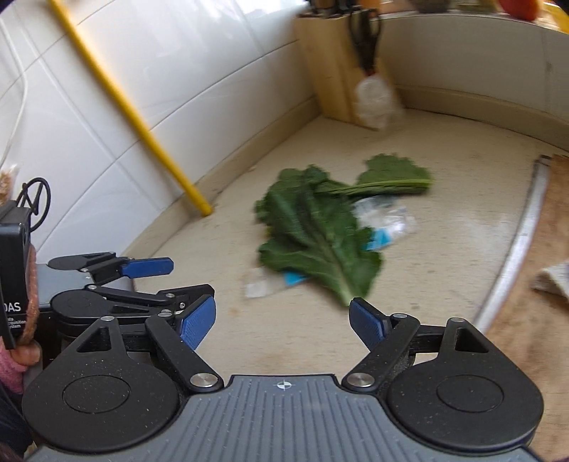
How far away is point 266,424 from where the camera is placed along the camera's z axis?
1.69 inches

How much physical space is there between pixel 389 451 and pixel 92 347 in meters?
0.088

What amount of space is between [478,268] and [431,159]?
16.5cm

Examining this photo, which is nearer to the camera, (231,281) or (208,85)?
(231,281)

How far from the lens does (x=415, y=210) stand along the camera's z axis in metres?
0.253

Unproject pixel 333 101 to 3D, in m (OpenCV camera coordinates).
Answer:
(0.086, -0.245, 0.420)

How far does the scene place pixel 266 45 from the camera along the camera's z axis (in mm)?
393

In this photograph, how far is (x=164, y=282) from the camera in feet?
1.198

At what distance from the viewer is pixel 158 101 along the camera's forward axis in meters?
0.346

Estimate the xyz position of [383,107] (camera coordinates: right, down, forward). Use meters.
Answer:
(0.137, -0.183, 0.316)

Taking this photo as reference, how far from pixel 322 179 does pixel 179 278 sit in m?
0.237

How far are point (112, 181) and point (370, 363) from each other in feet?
1.444

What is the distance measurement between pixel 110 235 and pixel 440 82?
0.596 meters

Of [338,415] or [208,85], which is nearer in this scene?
[338,415]

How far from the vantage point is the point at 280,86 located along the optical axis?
1.478 ft

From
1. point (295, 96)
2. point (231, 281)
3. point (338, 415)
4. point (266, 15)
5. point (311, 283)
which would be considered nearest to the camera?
point (338, 415)

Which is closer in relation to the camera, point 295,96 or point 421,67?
point 421,67

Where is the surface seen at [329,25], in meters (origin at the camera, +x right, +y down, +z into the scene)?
(0.062, -0.293, 0.270)

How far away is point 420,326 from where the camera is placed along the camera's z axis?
82 millimetres

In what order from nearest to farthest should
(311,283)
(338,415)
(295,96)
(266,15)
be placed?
(338,415)
(311,283)
(266,15)
(295,96)

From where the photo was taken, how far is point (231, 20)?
1.107 ft

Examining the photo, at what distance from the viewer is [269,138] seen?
0.474 m

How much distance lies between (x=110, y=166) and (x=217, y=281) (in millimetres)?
259
